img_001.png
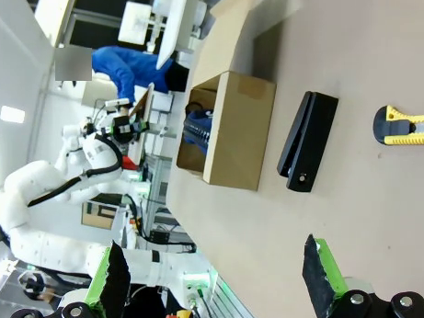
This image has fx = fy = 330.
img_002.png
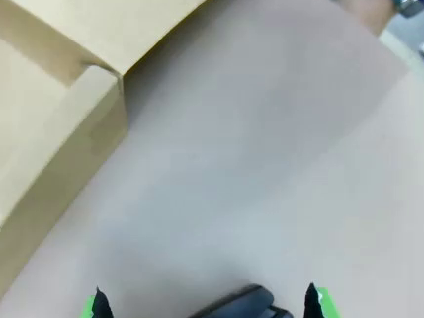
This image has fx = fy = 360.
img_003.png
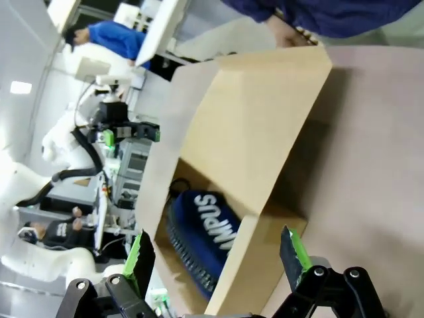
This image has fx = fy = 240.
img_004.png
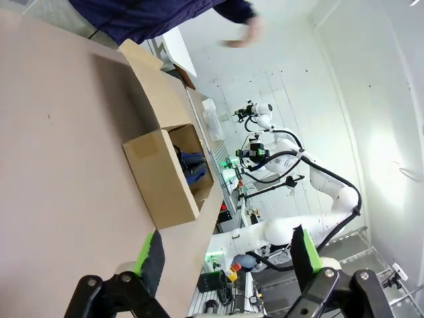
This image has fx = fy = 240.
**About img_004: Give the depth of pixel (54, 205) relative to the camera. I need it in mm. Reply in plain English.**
From where the picture was taken, pixel (54, 205) is about 238 millimetres away.

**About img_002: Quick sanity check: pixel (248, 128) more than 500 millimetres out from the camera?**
no

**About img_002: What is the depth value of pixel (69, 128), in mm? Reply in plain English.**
Relative to the camera, pixel (69, 128) sits at a depth of 166 millimetres.

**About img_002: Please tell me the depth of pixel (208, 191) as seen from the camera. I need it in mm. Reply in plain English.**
The camera is separated from pixel (208, 191) by 260 millimetres.

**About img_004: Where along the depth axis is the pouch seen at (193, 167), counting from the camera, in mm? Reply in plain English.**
In camera coordinates, the pouch seen at (193, 167) has a depth of 487 millimetres.

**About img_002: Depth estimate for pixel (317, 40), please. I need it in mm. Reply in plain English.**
The z-distance from the camera to pixel (317, 40) is 315 millimetres.

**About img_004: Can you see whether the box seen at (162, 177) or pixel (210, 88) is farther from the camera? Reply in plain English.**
Comparing how far the box seen at (162, 177) and pixel (210, 88) are from the camera, the farther is pixel (210, 88).

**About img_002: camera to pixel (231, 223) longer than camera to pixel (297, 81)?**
no

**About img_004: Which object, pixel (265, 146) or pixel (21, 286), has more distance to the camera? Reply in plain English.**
Between pixel (21, 286) and pixel (265, 146), the one that lies farther from the camera is pixel (265, 146).

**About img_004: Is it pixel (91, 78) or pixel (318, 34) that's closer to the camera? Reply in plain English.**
Comparing pixel (91, 78) with pixel (318, 34), the nearer to the camera is pixel (91, 78).

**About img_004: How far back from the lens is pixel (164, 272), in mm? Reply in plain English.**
Pixel (164, 272) lies at roughly 423 millimetres from the camera.

